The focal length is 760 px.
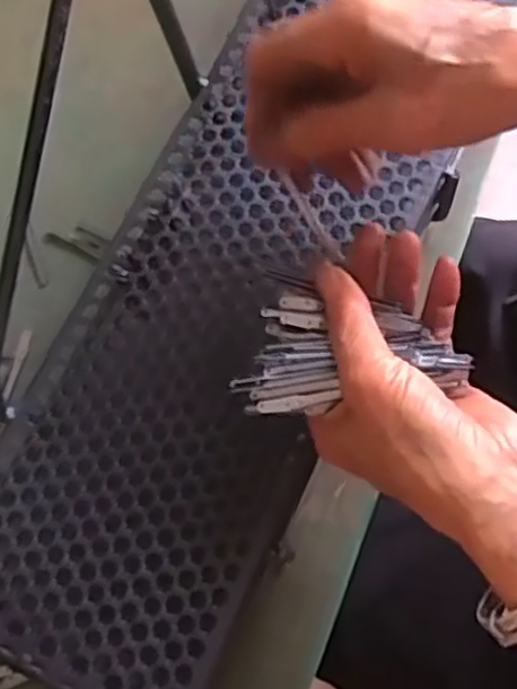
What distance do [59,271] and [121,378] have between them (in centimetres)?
12.6

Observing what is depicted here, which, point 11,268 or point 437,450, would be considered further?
point 11,268

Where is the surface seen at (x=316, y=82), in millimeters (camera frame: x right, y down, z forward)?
(23, -104, 293)

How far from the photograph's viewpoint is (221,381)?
383 millimetres

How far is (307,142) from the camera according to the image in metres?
0.315

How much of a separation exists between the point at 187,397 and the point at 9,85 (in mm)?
270

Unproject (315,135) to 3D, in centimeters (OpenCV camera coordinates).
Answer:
(2.4, -8.7, 31.1)

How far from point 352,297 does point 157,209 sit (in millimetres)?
133

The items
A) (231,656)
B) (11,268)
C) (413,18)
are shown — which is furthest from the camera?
(231,656)

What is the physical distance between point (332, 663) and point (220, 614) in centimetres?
19.5

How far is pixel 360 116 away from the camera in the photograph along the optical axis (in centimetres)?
29.3

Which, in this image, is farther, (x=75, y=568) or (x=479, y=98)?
(x=75, y=568)

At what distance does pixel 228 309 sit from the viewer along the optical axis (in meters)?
0.387

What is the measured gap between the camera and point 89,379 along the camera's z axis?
1.301ft

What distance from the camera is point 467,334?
51.7 cm

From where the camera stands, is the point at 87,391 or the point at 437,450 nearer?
the point at 437,450

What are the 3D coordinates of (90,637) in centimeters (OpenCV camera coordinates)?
(-7.5, 13.3, 36.5)

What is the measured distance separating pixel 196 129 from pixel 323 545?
0.241m

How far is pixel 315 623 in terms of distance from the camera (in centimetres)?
42.4

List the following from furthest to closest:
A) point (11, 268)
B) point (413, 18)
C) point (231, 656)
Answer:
point (231, 656) → point (11, 268) → point (413, 18)

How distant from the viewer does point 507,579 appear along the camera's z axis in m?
0.270

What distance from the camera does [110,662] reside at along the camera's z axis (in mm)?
361

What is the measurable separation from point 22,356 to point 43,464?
10.3cm
